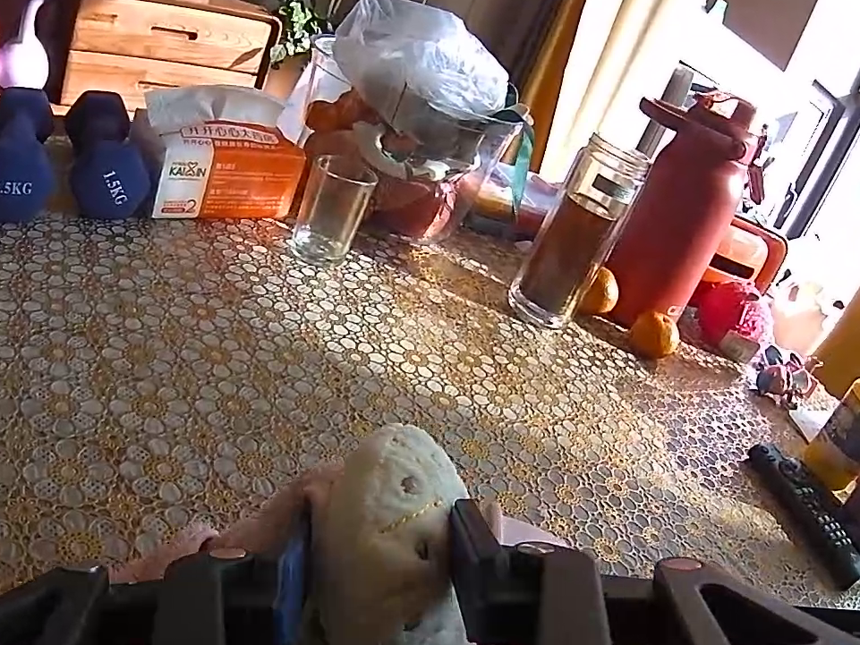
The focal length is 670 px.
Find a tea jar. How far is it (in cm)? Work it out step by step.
Pixel: (571, 238)
Edge pixels: (545, 218), (609, 251)
Span in pixels = sqrt((609 - 545)^2 + (251 - 218)^2) = 72 px
Real span: about 6.3 cm
Distance from the camera = focal length * real span / span in pixels = 670 * 6.3 / 72 = 58.6 cm
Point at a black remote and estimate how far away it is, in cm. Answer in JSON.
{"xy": [818, 517], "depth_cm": 46.5}
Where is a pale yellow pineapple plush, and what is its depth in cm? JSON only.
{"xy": [391, 570], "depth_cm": 12.4}
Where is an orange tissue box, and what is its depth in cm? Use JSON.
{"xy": [226, 158], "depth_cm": 50.6}
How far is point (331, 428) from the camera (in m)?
0.39
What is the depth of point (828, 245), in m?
2.51
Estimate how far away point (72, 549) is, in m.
0.26
